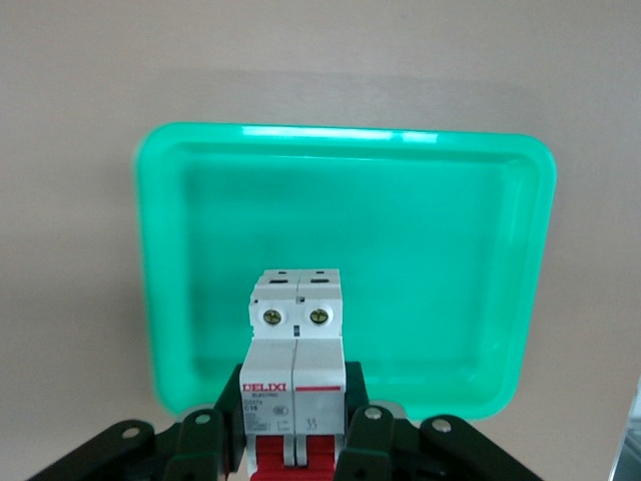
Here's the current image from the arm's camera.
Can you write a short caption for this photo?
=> A gripper holding a circuit breaker above a green tray.
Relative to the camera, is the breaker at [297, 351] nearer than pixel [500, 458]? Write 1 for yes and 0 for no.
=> 0
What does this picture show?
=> A black gripper holds a white DELIXI circuit breaker with red levers over a green plastic tray on a plain greyish surface.
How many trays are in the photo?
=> There is one tray.
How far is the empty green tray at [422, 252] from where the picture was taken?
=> Estimated at 35.0 centimetres.
